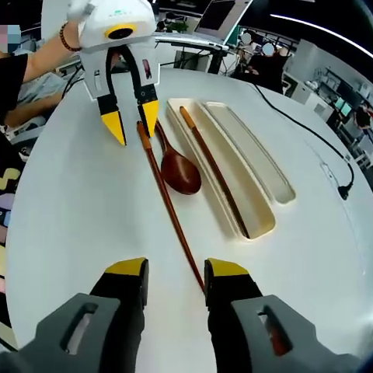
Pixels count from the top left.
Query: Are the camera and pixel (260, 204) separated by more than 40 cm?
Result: no
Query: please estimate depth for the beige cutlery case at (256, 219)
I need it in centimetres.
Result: about 16.8 cm
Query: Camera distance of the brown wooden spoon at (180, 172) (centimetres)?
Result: about 16.7 cm
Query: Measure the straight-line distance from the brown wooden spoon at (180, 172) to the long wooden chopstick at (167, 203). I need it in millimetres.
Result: about 34 mm
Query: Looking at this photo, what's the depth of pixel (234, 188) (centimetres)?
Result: about 18.9 cm
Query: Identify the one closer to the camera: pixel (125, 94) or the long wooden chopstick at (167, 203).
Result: the long wooden chopstick at (167, 203)
